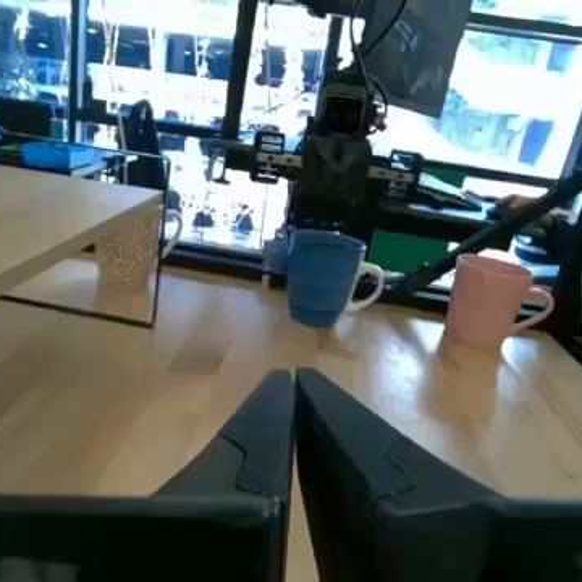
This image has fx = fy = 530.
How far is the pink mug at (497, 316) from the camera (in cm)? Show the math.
Actual size ≈ 10.7 cm
Edges: (491, 346), (510, 264)
Size in the image = √((510 − 491)² + (346 − 264)²) = 84 px
Distance from the camera = focal length × actual size ÷ size in the image = 530 × 10.7 ÷ 84 = 67.5 cm
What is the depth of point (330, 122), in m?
0.566
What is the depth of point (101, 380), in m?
0.461
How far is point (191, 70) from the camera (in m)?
2.428
